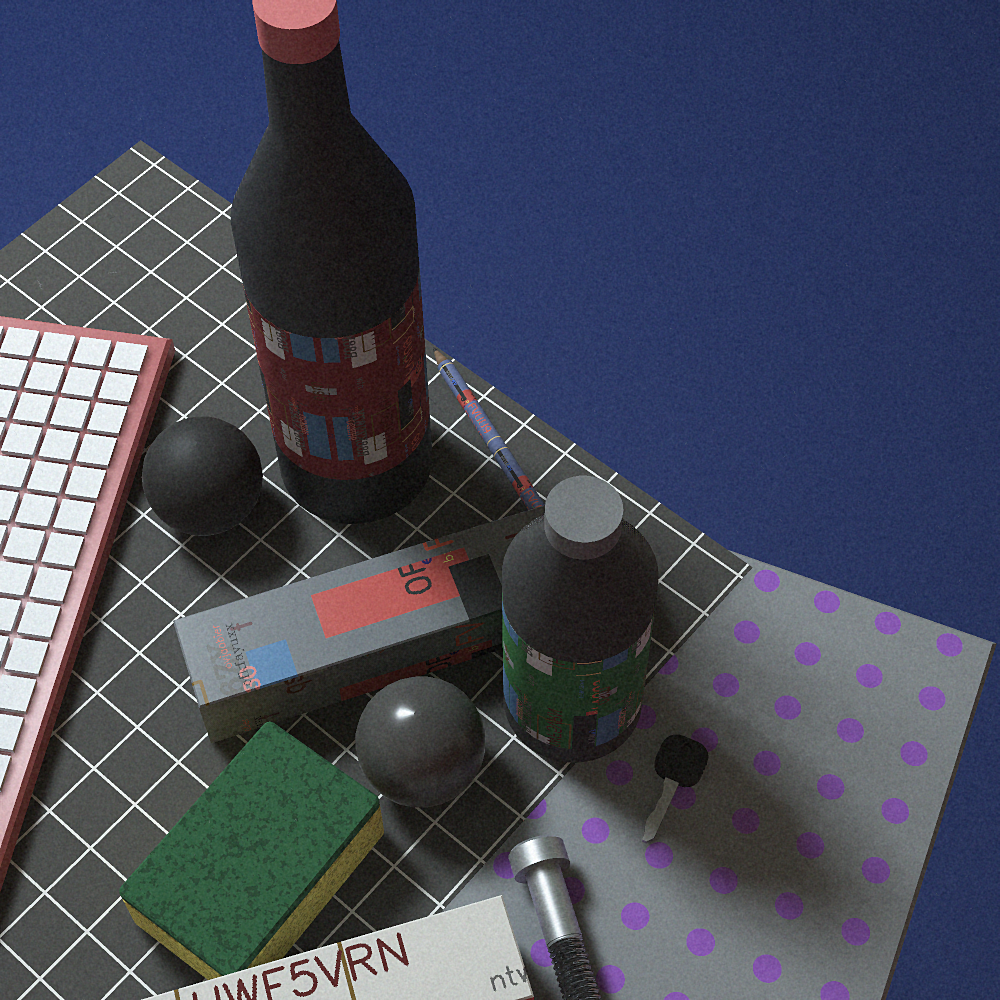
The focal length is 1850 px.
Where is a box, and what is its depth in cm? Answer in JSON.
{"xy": [349, 629], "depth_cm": 82.4}
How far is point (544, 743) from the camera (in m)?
0.821
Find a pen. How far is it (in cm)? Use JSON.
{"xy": [488, 432], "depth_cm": 91.6}
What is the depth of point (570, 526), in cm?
70.3
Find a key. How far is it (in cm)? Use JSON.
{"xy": [675, 775], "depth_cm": 82.4}
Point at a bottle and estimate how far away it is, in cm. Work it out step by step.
Location: (577, 623)
Edge pixels: (502, 619), (653, 619)
Size in pixels = 653 - 502 = 151 px
Real size ~ 6.2 cm
Depth = focal length * real size / size in pixels = 1850 * 6.2 / 151 = 76.0 cm
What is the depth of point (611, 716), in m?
0.799
